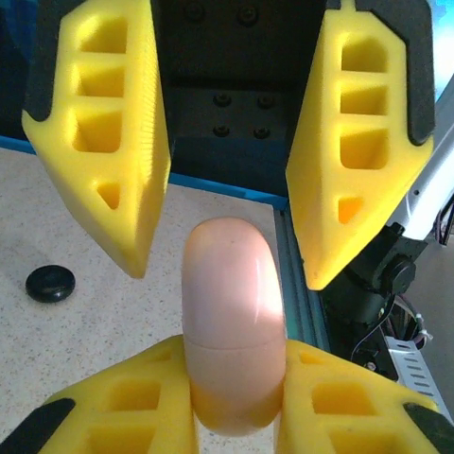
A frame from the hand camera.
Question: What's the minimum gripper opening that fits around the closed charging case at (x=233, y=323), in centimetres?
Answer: 1.9 centimetres

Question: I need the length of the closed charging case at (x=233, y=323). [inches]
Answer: 1.7 inches

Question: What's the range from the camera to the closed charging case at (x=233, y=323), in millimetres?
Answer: 64 millimetres

